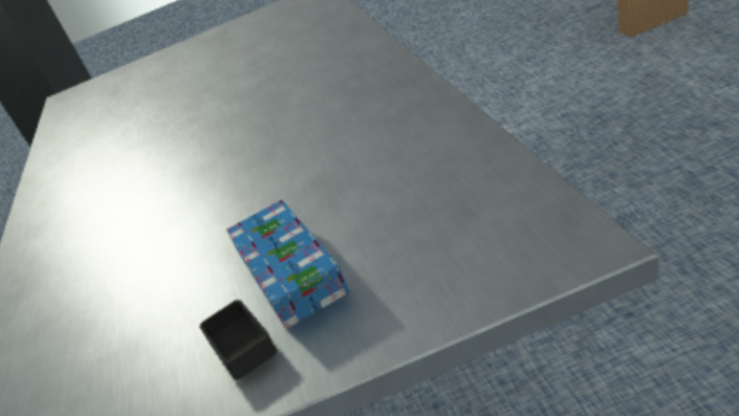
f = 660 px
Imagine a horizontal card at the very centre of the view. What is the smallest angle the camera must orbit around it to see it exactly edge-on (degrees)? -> ~34°.
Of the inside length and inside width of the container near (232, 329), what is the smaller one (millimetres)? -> ~41 mm.
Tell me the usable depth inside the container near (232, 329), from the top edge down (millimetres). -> ~20 mm.
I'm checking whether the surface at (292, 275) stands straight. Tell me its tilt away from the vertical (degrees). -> ~90°.
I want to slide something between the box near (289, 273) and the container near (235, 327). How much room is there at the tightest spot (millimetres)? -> ~17 mm.
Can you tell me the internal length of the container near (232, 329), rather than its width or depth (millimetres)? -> ~65 mm.
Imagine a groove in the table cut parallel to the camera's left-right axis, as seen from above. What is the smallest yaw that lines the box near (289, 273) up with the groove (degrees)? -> ~62°.
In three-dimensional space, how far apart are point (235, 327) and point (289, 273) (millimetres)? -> ~76 mm.
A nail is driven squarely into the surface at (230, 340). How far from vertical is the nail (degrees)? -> ~0°.
